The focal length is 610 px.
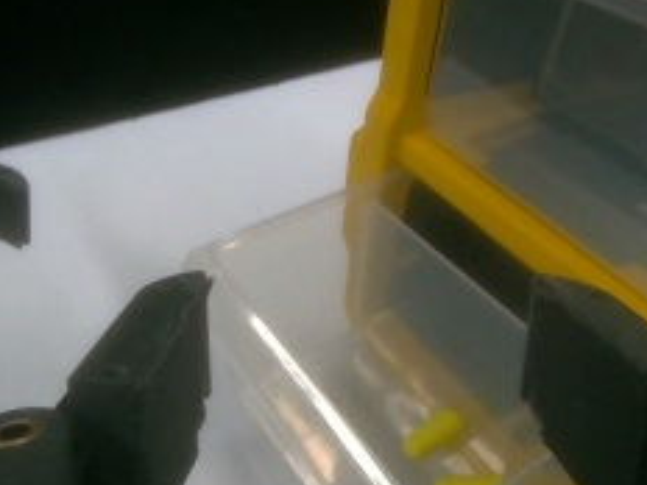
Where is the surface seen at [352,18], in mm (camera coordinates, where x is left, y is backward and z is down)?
(-25, -534, -194)

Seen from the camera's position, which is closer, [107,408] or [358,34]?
[107,408]

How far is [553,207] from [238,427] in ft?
0.532

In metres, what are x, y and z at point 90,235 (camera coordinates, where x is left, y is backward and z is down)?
(0.140, -0.362, -0.004)

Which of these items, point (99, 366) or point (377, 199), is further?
point (377, 199)

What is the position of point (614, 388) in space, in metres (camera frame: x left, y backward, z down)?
(-0.037, -0.077, 0.019)

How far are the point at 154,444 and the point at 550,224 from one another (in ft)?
0.510

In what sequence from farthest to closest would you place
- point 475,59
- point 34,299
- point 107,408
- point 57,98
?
1. point 57,98
2. point 34,299
3. point 475,59
4. point 107,408

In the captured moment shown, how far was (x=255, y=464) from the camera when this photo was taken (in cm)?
25.3

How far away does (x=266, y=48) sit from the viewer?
50.7 cm

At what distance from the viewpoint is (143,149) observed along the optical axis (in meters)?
0.436

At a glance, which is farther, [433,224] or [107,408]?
[433,224]

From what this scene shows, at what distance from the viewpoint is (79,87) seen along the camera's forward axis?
44.6 centimetres

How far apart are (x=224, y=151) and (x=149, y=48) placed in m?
0.102

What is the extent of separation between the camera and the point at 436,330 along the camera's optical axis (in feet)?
0.737

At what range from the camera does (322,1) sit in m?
0.510

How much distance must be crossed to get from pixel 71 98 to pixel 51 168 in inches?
2.61

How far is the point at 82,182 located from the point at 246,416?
0.216 meters

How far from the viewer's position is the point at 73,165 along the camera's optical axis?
41.4cm

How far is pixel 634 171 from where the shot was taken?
168mm

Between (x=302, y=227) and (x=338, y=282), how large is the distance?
39 mm

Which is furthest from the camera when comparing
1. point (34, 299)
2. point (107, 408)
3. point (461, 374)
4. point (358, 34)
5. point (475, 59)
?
point (358, 34)

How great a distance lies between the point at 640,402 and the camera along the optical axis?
0.236 ft
